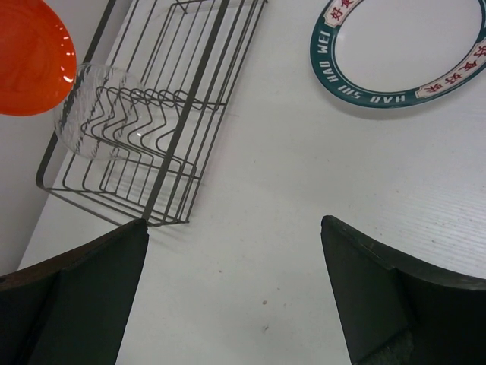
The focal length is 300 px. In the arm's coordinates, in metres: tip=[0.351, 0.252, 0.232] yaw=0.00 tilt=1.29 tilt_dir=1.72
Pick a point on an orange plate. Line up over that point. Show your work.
Orange plate: at (38, 56)
Where the gripper would land: (333, 265)
Gap right in the image ~ -0.286 m
Gap up in the image ~ 0.251 m
Image right, in the arm's axes = (cos(yaw), sin(yaw)) = (cos(0.00), sin(0.00)) = (1.000, 0.000)
Image up, in the arm's axes = (-sin(yaw), cos(yaw)) = (0.000, 1.000)
Move = gap right * image right + gap up * image up = -0.286 * (1.000, 0.000) + 0.251 * (0.000, 1.000) = (-0.286, 0.251) m
Goal = tip + move = (0.351, 0.252) + (-0.286, 0.251) = (0.065, 0.503) m
Length of the move = sqrt((-0.286)**2 + 0.251**2) = 0.381 m
Lined up already (within 0.02 m)? 0.381 >= 0.02, so no
